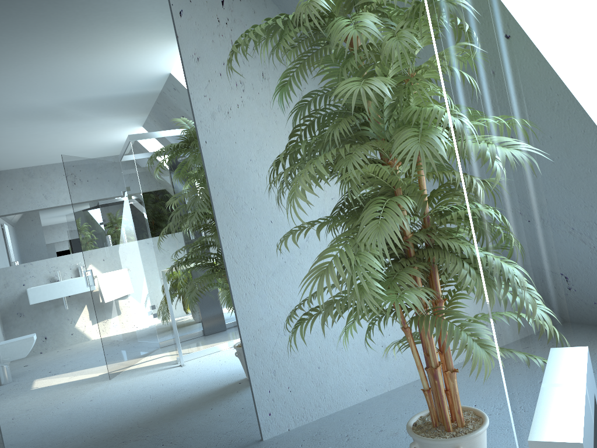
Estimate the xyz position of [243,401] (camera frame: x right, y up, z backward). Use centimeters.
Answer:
(-28, -90, -261)

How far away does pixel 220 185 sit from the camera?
8.62ft

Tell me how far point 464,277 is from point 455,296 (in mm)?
300

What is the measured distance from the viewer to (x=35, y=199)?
2298 millimetres

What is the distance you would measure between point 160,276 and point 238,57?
120 cm

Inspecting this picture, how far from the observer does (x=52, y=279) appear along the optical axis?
90.6 inches

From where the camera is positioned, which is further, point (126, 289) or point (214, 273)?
point (214, 273)

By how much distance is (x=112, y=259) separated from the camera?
2410 mm

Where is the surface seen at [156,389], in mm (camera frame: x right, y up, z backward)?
(-671, -784, -2445)

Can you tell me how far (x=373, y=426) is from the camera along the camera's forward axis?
8.26 ft

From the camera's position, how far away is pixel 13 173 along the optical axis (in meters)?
2.27

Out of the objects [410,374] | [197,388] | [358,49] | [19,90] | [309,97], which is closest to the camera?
[358,49]

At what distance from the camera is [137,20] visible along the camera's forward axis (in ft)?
8.33

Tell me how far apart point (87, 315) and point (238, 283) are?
72 centimetres

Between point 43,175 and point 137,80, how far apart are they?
63cm

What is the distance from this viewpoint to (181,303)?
99.3 inches

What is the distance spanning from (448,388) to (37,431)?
5.69 feet

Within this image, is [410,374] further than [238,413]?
Yes

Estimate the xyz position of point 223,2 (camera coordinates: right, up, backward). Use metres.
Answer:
(-0.39, 1.16, -2.71)

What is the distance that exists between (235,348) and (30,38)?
174cm

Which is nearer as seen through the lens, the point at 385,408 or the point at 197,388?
the point at 197,388

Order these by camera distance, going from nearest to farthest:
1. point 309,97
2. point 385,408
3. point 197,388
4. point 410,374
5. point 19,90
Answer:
point 309,97 < point 19,90 < point 197,388 < point 385,408 < point 410,374

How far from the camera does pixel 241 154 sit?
106 inches
